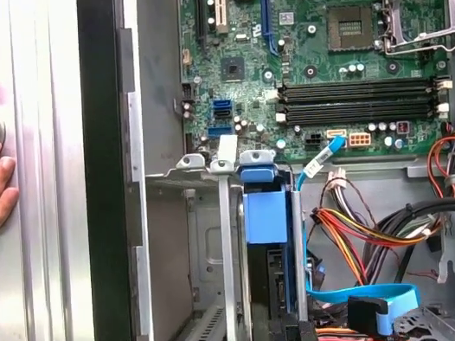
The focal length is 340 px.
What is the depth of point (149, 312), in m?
0.168
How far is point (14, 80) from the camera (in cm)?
34.2
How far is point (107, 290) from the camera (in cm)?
16.2
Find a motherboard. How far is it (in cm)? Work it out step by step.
Pixel: (287, 70)
Edge pixels: (182, 76), (446, 76)
Apparent span = 446 - 182 = 264 px
Real span ≈ 23.6 cm
Distance from the camera = focal length * real span / apparent span = 340 * 23.6 / 264 = 30.4 cm
